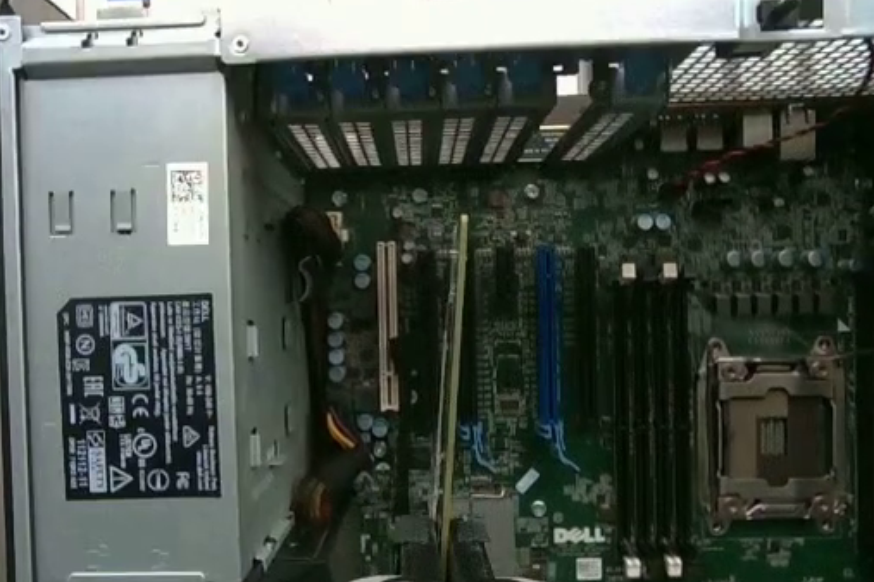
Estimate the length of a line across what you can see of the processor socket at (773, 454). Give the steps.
Actual size ≈ 8.3 cm
Edges: (772, 359), (774, 519)
Apparent size = √((774 − 772)² + (519 − 359)²) = 160 px
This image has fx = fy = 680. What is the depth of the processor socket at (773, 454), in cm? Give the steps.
Depth = focal length × actual size ÷ apparent size = 680 × 8.3 ÷ 160 = 35.3 cm
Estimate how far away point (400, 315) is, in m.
0.36
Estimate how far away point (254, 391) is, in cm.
24.4
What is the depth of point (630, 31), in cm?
20.2
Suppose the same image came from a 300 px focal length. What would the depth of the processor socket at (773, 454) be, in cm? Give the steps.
Depth = focal length × actual size ÷ apparent size = 300 × 8.3 ÷ 160 = 15.6 cm
